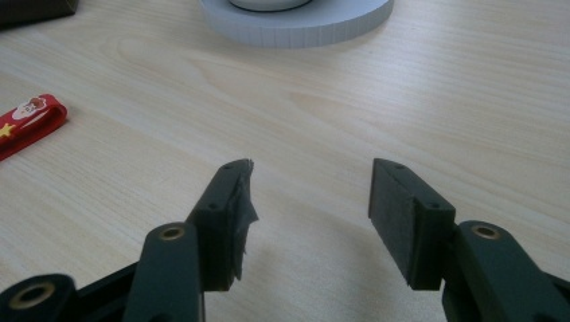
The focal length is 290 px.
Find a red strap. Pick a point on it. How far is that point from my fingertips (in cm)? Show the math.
Where the fingertips would meet: pixel (307, 178), depth ≈ 11.2 cm
Red strap: pixel (38, 117), depth ≈ 16.0 cm
Ahead = object depth - fingertip depth = 16.0 - 11.2 = 4.8 cm
Right of the fingertips ≈ -14.5 cm
Down from the fingertips ≈ -3.1 cm
Straight-line distance = sqrt(ahead^2 + right^2 + down^2) = sqrt(4.8^2 + (-14.5)^2 + (-3.1)^2) = 15.6 cm
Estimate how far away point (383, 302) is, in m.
0.10
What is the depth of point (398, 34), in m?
0.21
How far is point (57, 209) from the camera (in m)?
0.13
